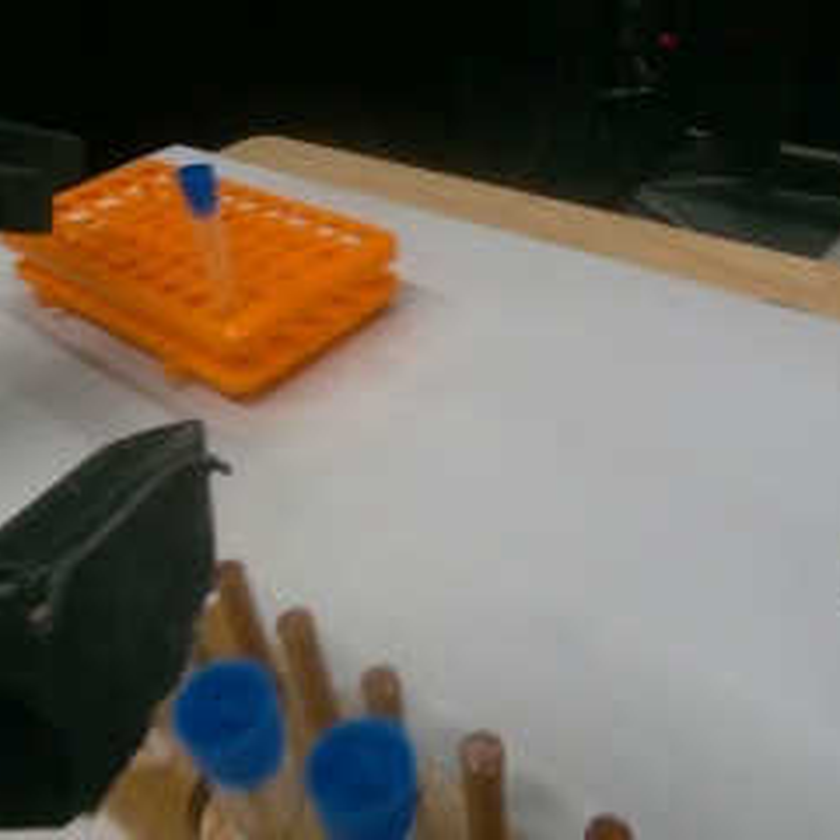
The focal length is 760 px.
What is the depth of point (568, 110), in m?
1.606
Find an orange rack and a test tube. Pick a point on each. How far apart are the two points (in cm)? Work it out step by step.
Orange rack: at (110, 271), depth ≈ 41.5 cm
Test tube: at (362, 757), depth ≈ 11.6 cm
Gap in the image plane ≈ 22.0 cm
Depth gap = 41.5 − 11.6 = 29.9 cm
Straight-line distance = √(gap in the image plane² + depth gap²) = √(22.0² + 29.9²) = 37.1 cm
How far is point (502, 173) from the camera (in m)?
1.723
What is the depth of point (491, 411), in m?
0.369
